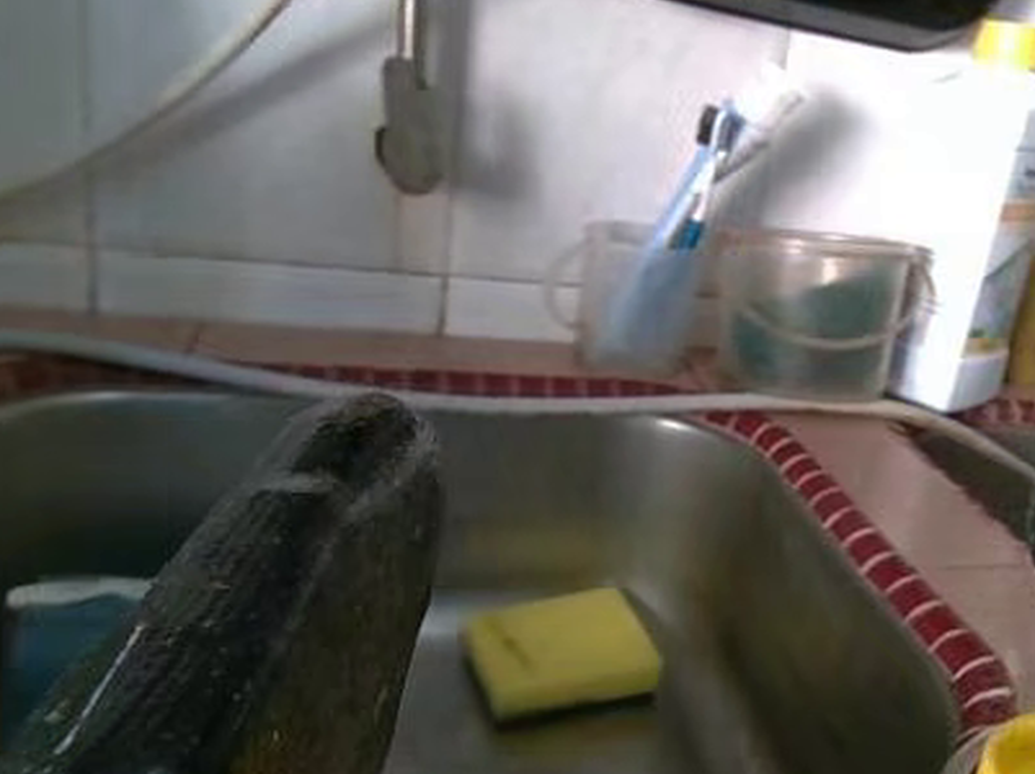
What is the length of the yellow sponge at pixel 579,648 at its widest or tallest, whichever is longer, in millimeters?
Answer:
95 millimeters
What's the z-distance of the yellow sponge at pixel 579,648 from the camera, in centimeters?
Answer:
56.6 centimeters
